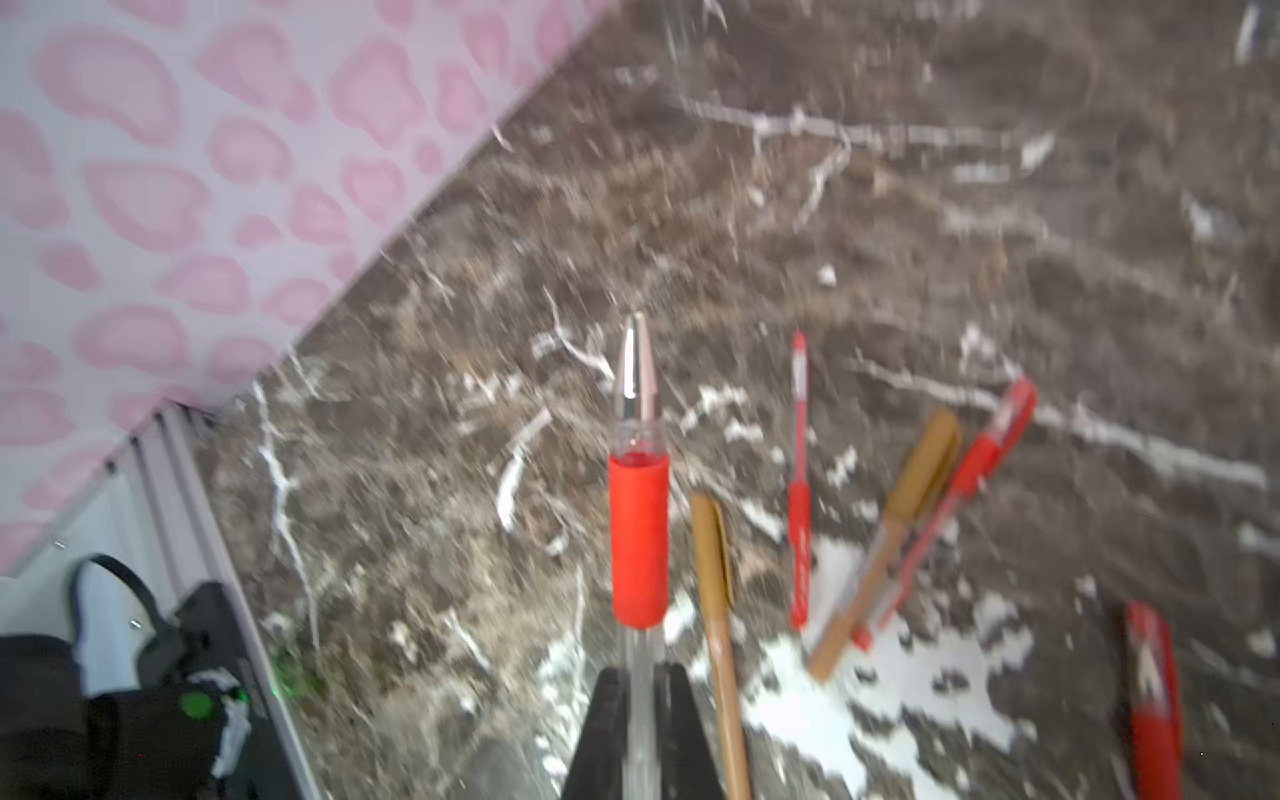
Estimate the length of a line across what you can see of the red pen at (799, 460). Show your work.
Actual size ≈ 15.2 cm
Opposite edges: (799, 332), (799, 628)
Apparent size = 628 - 332 = 296 px
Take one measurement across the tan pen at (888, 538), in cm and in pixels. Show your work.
Actual size ≈ 13.6 cm
Opposite edges: (811, 675), (956, 418)
Apparent size = √((956 - 811)² + (675 - 418)²) = 295 px
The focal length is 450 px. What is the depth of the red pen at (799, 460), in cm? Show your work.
Depth = focal length × actual size / apparent size = 450 × 15.2 / 296 = 23.1 cm
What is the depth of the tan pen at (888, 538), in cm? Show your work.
Depth = focal length × actual size / apparent size = 450 × 13.6 / 295 = 20.7 cm
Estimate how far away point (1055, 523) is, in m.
0.206
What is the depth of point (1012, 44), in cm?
31.1
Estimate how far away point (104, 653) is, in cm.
34.0
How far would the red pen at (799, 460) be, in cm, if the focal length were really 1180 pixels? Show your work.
Depth = focal length × actual size / apparent size = 1180 × 15.2 / 296 = 60.6 cm
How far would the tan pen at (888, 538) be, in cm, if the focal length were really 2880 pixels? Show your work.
Depth = focal length × actual size / apparent size = 2880 × 13.6 / 295 = 132.8 cm
